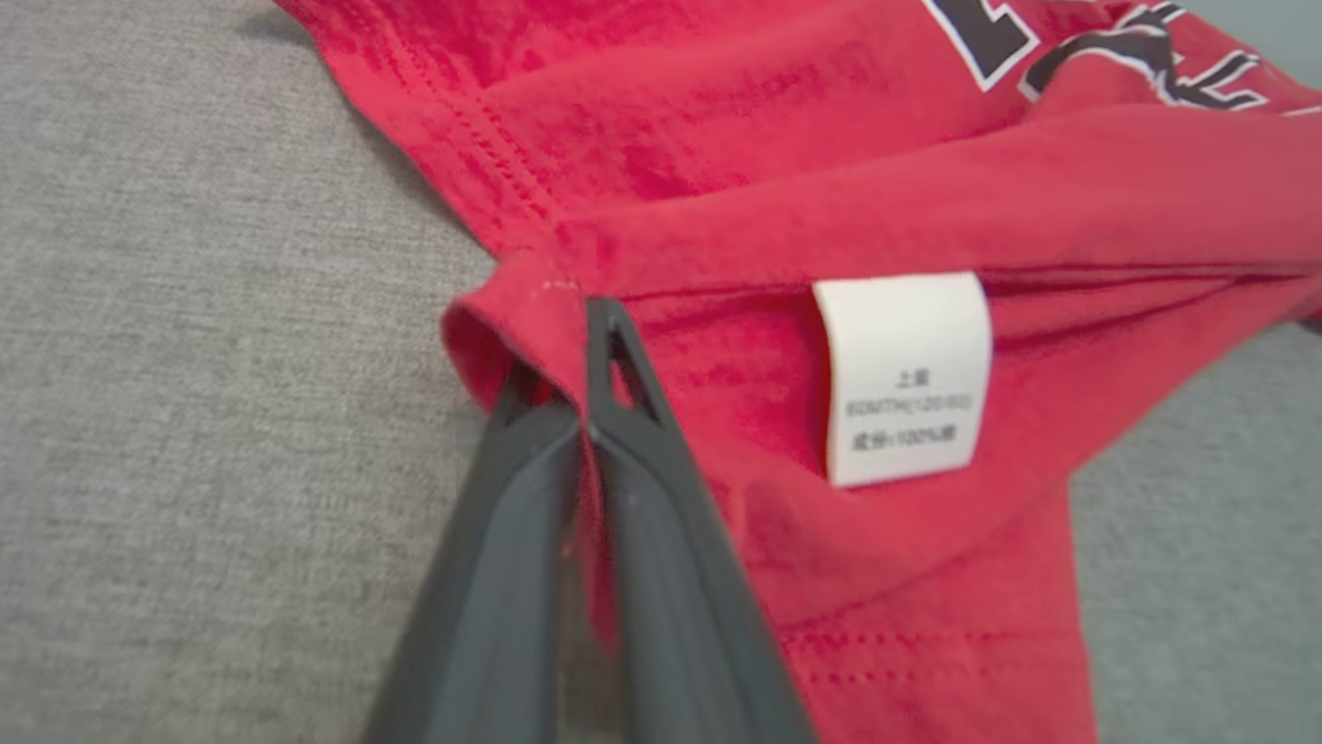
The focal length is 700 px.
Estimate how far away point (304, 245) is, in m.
0.126
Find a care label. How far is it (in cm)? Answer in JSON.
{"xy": [905, 379], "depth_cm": 10.6}
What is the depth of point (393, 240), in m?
0.131
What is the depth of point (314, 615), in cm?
9.1
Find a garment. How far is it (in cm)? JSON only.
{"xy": [712, 79], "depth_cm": 14.7}
